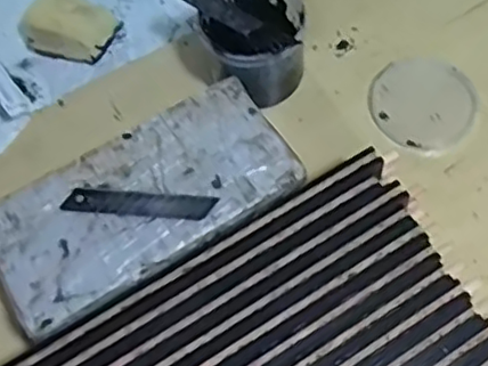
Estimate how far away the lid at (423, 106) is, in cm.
59.0
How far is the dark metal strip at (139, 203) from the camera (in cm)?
48.4
